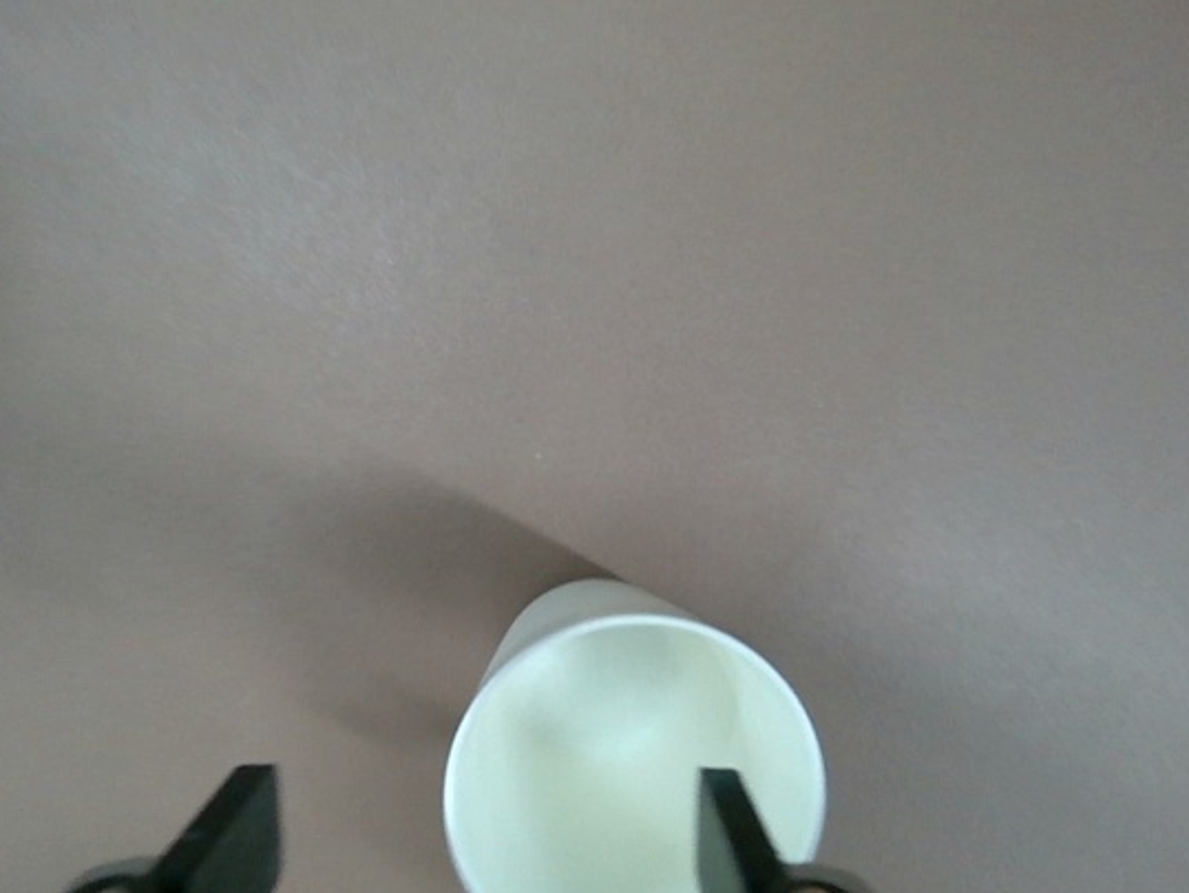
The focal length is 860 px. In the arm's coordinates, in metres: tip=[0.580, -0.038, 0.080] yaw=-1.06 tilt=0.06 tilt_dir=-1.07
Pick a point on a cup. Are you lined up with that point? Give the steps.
Cup: at (604, 704)
Going straight down, the gripper lands at: (486, 774)
Gap right in the image ≈ 0.033 m
Gap up in the image ≈ -0.002 m
Image right, in the arm's axes = (cos(yaw), sin(yaw)) = (cos(-1.06), sin(-1.06)) = (0.489, -0.872)
Image up, in the arm's axes = (-sin(yaw), cos(yaw)) = (0.872, 0.489)
Move = gap right · image right + gap up · image up = 0.033 · (0.489, -0.872) + (-0.002) · (0.872, 0.489) = (0.014, -0.030) m
Target = tip + move = (0.580, -0.038) + (0.014, -0.030) = (0.594, -0.068) m
Length of the move = √(0.014² + (-0.030)²) = 0.033 m
Lined up (within 0.02 m)? 0.033 ≥ 0.02, so no
